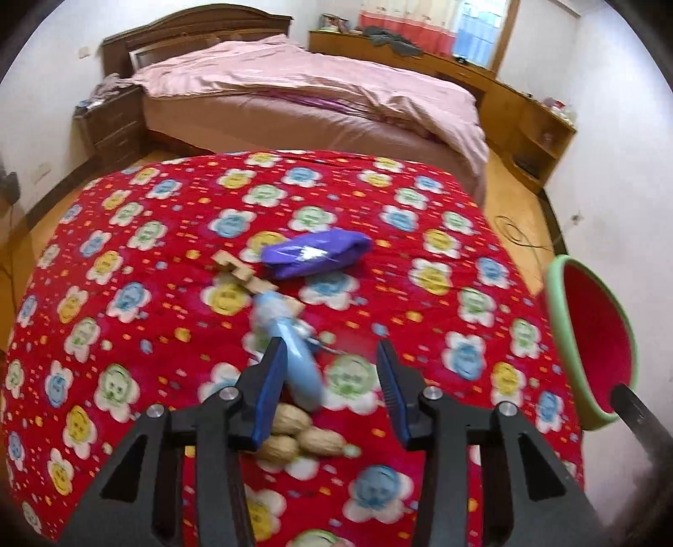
Need to know how much deeper the red flowered cloth near (126,236) is than point (405,442). Answer in centimetres. Number only.
Answer: 13
How far back from the lens is point (531,205)? Answer in centimetres. Number only.
Answer: 160
Tell me how far into the scene the purple wrapper near (316,253) sits, measured from the camera. Answer in centimetres. Number only.
Answer: 18
What is the depth value of point (273,83)? Answer in centimetres. Number only.
Answer: 78
